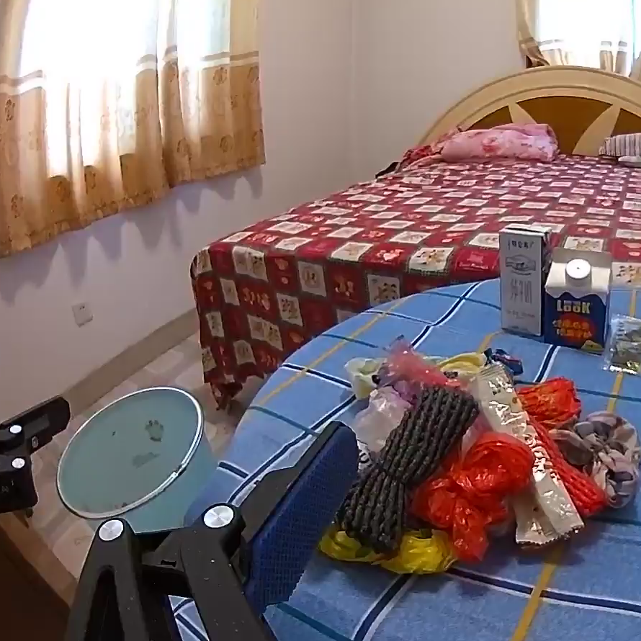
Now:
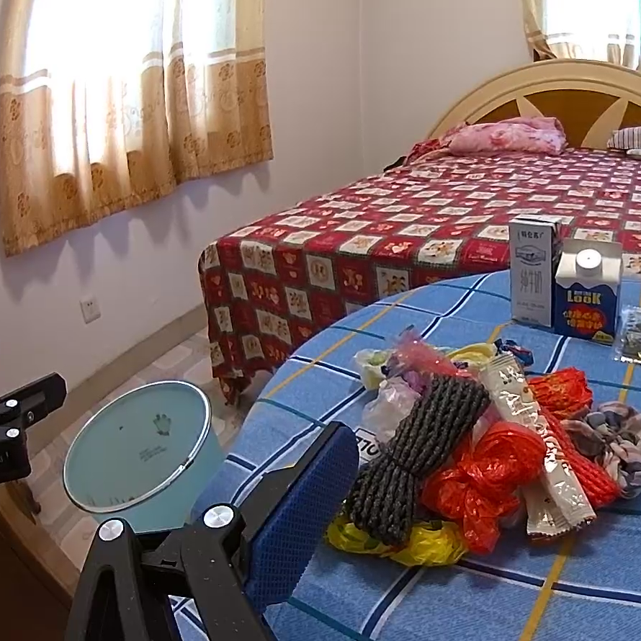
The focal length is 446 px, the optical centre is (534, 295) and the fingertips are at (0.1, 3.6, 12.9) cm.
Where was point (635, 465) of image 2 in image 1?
[623, 475]
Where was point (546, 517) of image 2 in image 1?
[534, 526]
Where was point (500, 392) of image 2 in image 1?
[490, 403]
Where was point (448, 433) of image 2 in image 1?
[438, 443]
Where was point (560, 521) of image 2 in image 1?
[549, 530]
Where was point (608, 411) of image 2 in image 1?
[596, 421]
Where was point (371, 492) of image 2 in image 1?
[362, 502]
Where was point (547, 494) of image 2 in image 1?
[536, 503]
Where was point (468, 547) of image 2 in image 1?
[458, 555]
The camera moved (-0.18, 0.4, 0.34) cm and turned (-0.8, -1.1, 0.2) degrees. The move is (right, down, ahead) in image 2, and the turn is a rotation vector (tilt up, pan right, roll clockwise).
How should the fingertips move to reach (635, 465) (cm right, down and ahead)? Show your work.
In image 1: (623, 475)
Lens distortion: too large to triangulate
Depth by eye ≈ 29.1 cm
Right of the camera ≈ 7.1 cm
Down from the camera ≈ 11.9 cm
From the fingertips = (right, down, depth) − fingertips = (7.1, 11.9, 29.1) − (0.1, 3.6, 12.9) = (7.0, 8.3, 16.2) cm
Is that point where the fingertips would close? no
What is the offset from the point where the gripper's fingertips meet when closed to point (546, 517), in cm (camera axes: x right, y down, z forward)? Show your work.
In image 1: (534, 526)
Lens distortion: too large to triangulate
Depth by eye ≈ 25.7 cm
Right of the camera ≈ 0.7 cm
Down from the camera ≈ 14.0 cm
From the fingertips = (right, down, depth) − fingertips = (0.7, 14.0, 25.7) − (0.1, 3.6, 12.9) = (0.6, 10.4, 12.8) cm
Is that point where the fingertips would close? no
